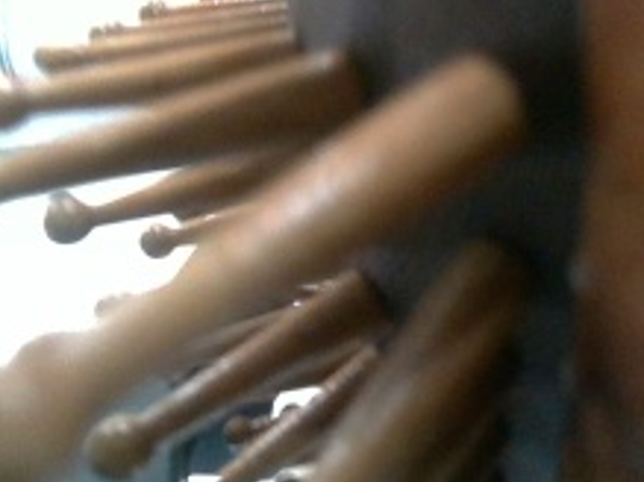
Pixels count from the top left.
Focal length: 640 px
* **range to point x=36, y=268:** 278 mm
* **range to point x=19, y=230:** 293 mm
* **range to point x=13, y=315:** 257 mm
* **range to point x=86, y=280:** 277 mm
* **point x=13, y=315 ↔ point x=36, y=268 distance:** 27 mm
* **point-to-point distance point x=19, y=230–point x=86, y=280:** 44 mm
